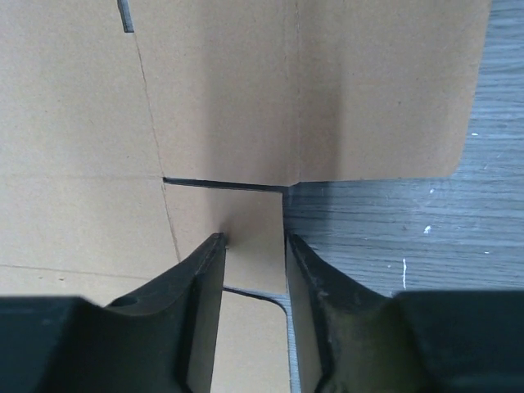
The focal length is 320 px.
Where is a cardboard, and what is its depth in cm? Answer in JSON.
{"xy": [272, 92], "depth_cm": 12.3}
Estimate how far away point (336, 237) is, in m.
0.146
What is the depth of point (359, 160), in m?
0.127
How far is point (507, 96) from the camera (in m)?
0.109
